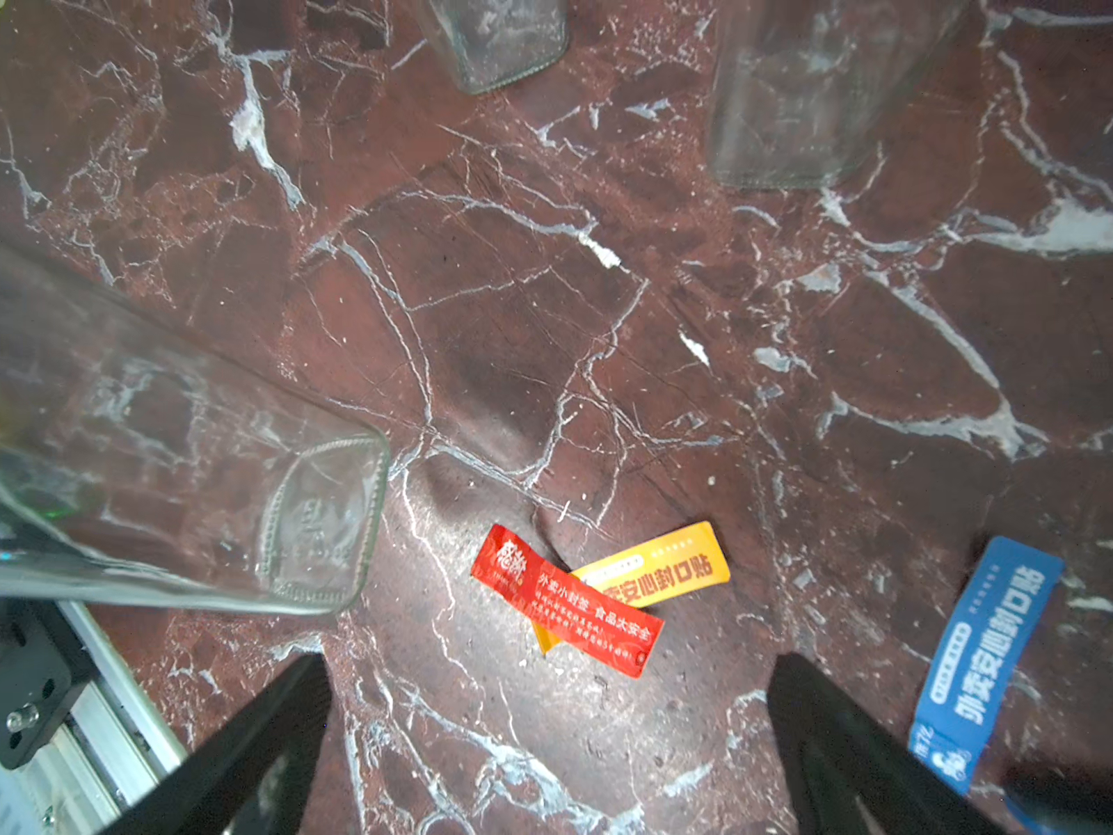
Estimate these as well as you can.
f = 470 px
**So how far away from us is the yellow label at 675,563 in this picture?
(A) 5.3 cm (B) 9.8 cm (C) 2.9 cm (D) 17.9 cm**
(D) 17.9 cm

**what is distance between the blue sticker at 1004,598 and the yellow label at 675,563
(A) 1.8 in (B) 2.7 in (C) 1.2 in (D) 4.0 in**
(D) 4.0 in

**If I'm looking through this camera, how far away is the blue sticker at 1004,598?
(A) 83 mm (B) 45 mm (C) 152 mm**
(C) 152 mm

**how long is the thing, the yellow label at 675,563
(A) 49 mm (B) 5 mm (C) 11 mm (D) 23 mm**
(A) 49 mm

